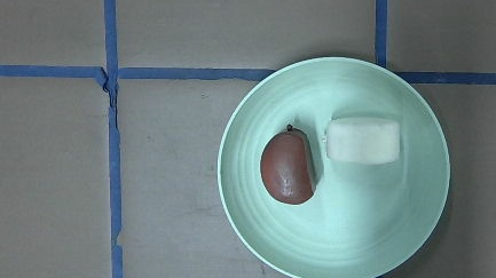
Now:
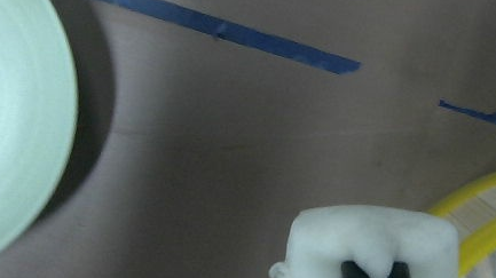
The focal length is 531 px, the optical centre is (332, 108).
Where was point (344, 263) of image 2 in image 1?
moved
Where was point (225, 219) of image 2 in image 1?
out of view
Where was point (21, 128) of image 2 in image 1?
[406, 170]
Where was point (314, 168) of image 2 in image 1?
out of view
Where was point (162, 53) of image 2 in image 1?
[470, 103]
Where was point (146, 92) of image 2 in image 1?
[466, 129]
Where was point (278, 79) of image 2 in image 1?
out of view
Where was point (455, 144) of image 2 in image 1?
out of view
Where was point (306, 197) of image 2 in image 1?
out of view
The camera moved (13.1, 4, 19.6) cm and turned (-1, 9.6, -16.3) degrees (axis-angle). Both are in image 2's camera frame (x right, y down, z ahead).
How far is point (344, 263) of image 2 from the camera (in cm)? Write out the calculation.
In image 1: it moved, so can't triangulate
Depth ≈ 15.6 cm
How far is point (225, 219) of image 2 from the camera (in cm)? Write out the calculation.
In image 1: out of view, so can't triangulate
Depth ≈ 30.1 cm
